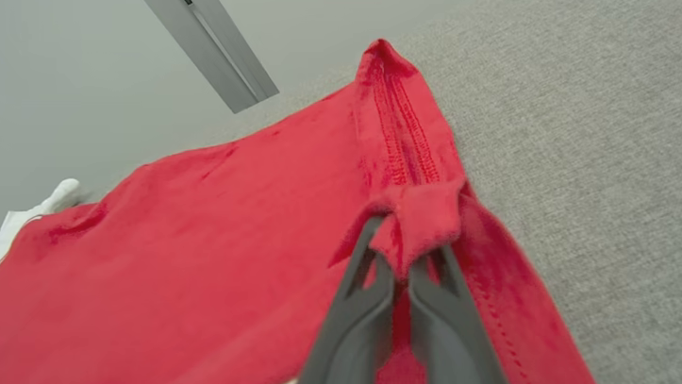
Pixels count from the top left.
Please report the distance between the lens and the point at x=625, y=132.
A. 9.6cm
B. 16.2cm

B

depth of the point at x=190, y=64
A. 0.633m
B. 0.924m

A

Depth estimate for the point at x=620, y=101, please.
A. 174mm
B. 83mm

A

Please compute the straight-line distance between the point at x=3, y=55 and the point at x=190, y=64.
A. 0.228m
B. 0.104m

A

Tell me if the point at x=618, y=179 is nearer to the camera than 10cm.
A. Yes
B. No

B

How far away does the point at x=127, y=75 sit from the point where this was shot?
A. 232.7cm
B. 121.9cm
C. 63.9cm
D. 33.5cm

C

